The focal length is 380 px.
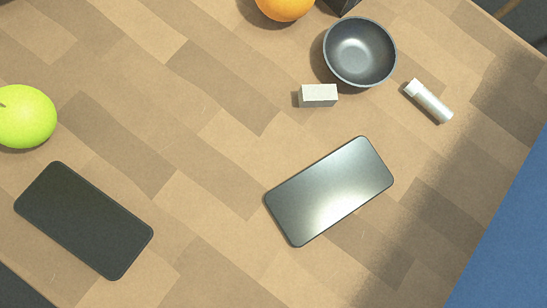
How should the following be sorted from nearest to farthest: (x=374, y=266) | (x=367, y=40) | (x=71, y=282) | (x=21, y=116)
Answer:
(x=21, y=116) < (x=71, y=282) < (x=374, y=266) < (x=367, y=40)

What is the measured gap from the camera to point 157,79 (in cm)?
47.2

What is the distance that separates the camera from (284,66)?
500 millimetres

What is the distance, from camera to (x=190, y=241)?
0.433 metres

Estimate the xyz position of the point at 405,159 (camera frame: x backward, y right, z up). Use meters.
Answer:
(-0.494, 0.171, -0.008)

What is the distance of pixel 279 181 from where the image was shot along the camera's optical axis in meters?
0.464

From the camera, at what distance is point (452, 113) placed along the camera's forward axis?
496 mm

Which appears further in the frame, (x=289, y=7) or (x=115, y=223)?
(x=289, y=7)

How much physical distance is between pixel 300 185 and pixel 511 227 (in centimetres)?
25.2

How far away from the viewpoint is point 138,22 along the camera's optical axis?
1.593 ft

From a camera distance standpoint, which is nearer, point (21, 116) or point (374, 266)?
point (21, 116)

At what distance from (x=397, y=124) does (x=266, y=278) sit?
25.9cm

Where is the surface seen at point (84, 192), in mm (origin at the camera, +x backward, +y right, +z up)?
(-422, -209, -43)

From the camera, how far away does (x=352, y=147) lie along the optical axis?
0.479 meters

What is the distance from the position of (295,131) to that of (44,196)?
0.296 meters

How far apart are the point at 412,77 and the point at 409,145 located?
0.323 ft

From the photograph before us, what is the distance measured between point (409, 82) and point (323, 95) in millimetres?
125

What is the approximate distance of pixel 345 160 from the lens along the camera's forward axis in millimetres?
474

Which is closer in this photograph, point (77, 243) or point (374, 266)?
point (77, 243)

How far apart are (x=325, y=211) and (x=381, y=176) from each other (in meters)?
0.085

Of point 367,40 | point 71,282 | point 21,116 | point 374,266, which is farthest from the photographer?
point 367,40

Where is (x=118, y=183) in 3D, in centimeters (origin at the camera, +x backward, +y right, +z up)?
(-43.7, -17.8, -3.3)

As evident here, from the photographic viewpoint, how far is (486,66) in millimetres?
545
